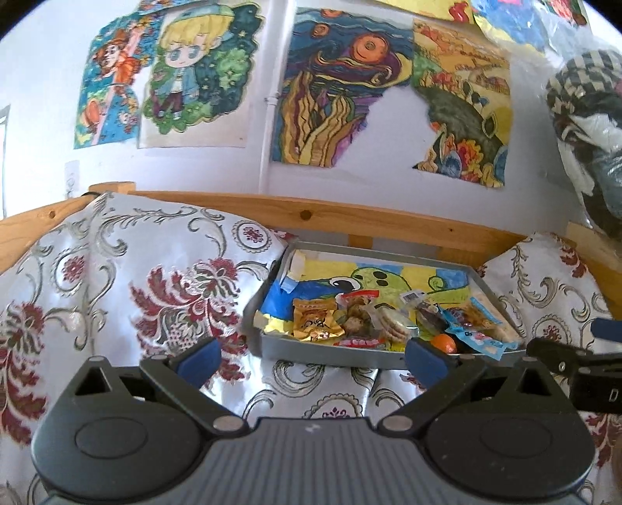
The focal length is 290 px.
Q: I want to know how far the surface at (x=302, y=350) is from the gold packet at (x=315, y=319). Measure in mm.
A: 57
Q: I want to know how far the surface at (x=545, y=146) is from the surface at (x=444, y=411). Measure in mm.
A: 794
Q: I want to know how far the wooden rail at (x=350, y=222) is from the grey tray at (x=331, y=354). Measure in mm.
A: 286
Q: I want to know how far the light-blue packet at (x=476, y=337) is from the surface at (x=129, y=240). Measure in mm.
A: 467
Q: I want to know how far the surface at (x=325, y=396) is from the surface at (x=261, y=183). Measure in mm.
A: 427
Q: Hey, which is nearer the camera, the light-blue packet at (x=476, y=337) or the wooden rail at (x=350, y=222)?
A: light-blue packet
